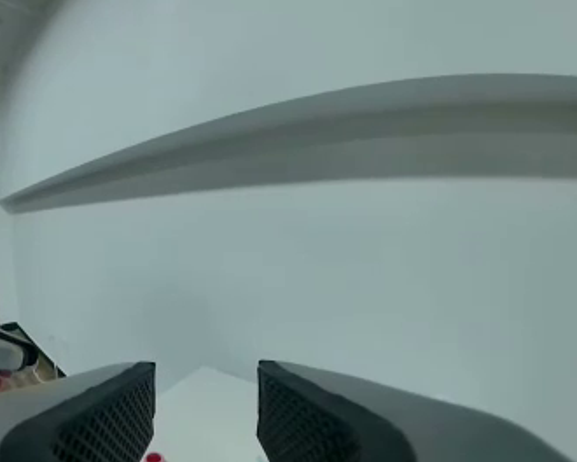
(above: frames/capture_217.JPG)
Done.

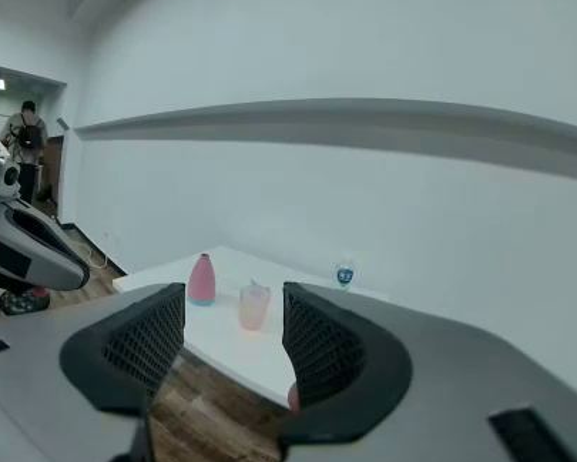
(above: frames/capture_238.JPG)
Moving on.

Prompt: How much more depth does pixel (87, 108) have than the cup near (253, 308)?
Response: 103.1 cm.

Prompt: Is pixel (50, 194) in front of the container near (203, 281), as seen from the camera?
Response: Nope.

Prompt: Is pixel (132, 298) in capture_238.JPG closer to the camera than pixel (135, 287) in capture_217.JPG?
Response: Yep.

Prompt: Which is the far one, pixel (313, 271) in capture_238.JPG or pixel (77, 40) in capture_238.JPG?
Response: Pixel (77, 40) in capture_238.JPG.

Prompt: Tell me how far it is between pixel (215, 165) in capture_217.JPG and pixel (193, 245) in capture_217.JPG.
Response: 28.2 cm.

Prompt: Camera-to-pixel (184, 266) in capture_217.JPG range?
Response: 86.6 cm.

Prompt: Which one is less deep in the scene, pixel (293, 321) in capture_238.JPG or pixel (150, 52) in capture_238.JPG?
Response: Pixel (293, 321) in capture_238.JPG.

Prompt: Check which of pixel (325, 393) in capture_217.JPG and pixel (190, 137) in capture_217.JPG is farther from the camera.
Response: Pixel (190, 137) in capture_217.JPG.

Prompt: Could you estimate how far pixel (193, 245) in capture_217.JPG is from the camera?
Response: 84.9 cm.

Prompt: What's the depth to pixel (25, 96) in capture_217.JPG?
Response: 128.6 cm.

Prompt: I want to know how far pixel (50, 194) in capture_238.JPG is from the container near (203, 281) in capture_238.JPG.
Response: 550.3 cm.

